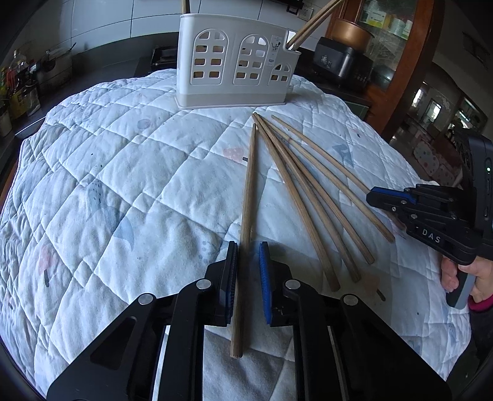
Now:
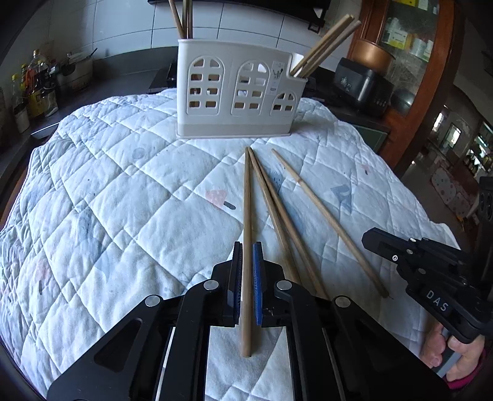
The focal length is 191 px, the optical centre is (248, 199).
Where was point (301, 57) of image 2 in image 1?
[293, 33]
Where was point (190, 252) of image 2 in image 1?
[222, 202]
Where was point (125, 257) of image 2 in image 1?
[151, 218]
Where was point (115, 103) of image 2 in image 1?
[104, 88]
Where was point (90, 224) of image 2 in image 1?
[102, 193]
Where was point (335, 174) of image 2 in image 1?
[332, 136]
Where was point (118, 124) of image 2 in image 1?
[113, 104]
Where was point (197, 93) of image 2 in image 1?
[201, 63]
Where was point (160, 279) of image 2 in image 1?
[196, 233]
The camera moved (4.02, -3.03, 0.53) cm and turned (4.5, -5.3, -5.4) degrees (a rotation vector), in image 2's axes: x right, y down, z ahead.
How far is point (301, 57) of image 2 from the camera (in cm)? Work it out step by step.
Same point in image 1: (293, 33)
Lens distortion: too large to triangulate
Depth by eye: about 24.1 cm
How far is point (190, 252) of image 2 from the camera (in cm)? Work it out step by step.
Same point in image 1: (222, 202)
Lens distortion: small
Without the rotation = (222, 202) rotated by (-4.5, 5.3, 5.4) degrees = (239, 215)
Shift in x = 239 - 190 = 49 px
Pixels from centre = 239 - 248 = -9 px
Depth = (focal length * move right - pixels from centre * move ahead) / shift = (191 * 4.02 - (-9) * 0.53) / 49 = (767.82 - (-4.77)) / 49 = 772.59 / 49 = 15.8 cm
